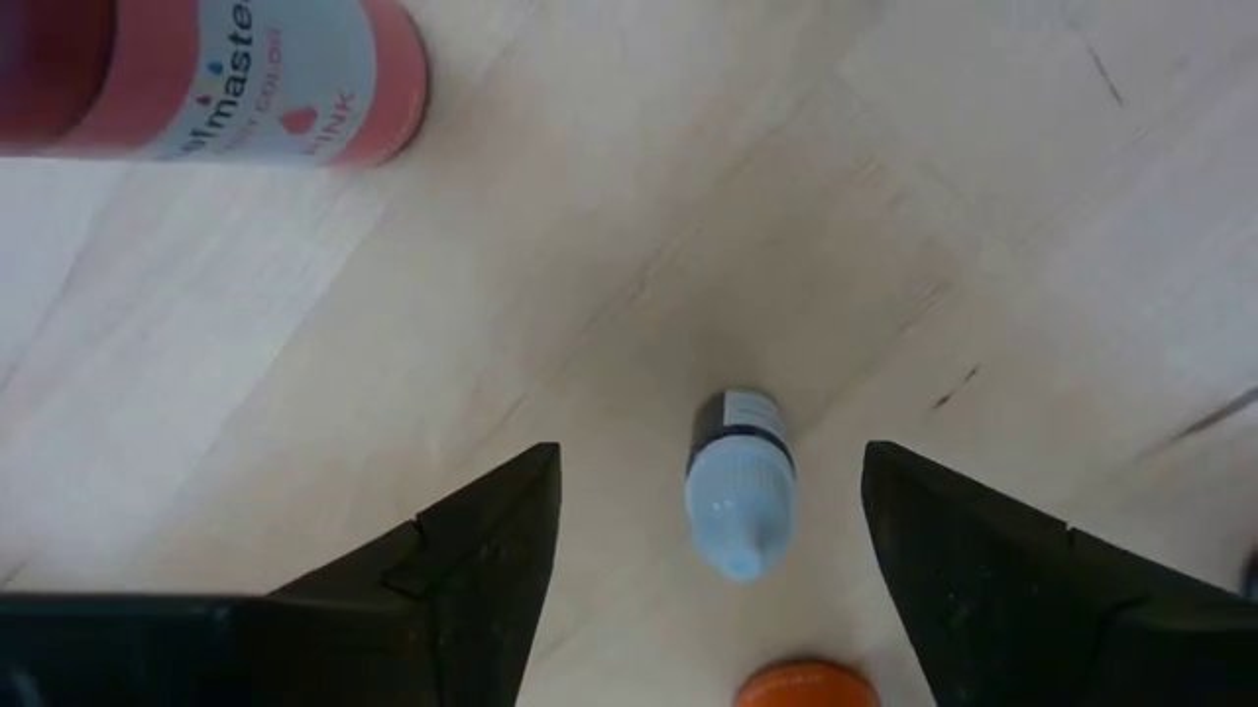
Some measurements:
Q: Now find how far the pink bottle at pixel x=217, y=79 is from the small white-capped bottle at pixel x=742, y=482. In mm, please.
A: I get 88 mm.
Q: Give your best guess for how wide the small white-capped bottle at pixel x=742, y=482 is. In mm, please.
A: Around 18 mm across.
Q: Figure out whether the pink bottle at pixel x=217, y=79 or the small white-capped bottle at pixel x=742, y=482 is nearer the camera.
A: It looks like the pink bottle is nearer.
